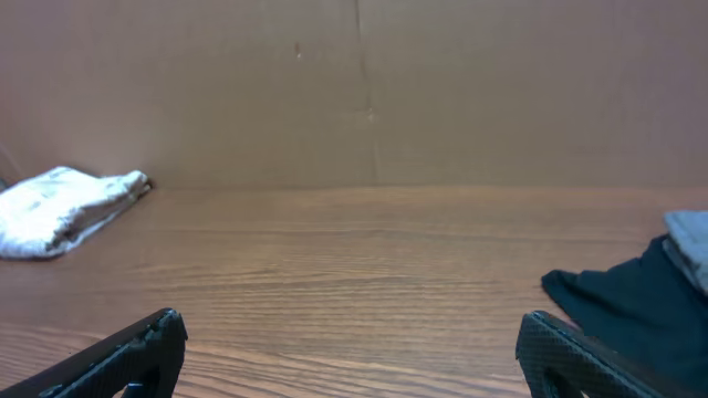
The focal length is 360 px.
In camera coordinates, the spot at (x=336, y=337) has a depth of 33.7 cm.
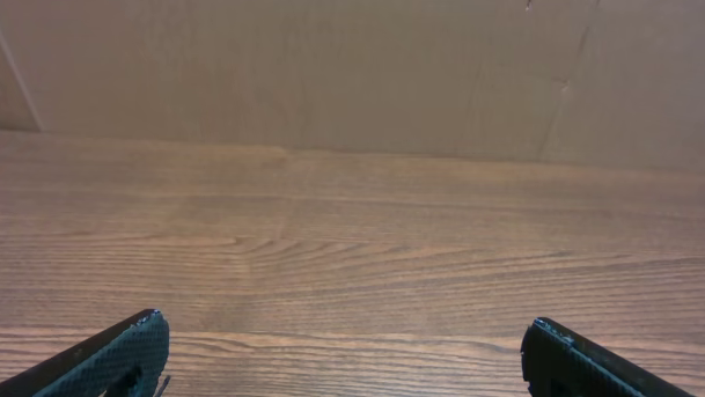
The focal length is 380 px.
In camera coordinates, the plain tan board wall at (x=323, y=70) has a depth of 54.8 cm.
